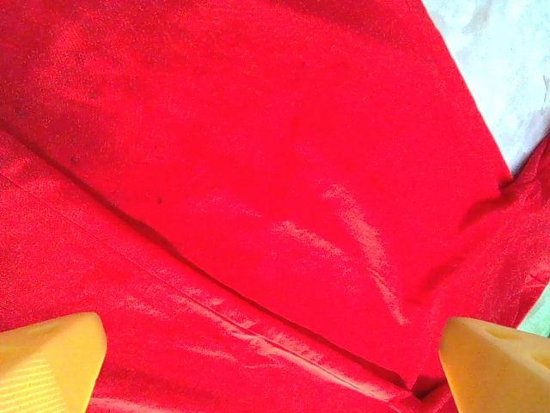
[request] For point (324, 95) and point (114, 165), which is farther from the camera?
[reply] point (324, 95)
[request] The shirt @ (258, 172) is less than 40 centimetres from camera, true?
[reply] yes
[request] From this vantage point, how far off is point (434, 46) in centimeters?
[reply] approx. 21.4 centimetres
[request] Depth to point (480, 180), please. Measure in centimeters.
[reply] approx. 28.7 centimetres
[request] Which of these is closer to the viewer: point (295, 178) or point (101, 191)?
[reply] point (101, 191)
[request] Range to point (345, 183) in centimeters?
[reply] approx. 21.0 centimetres
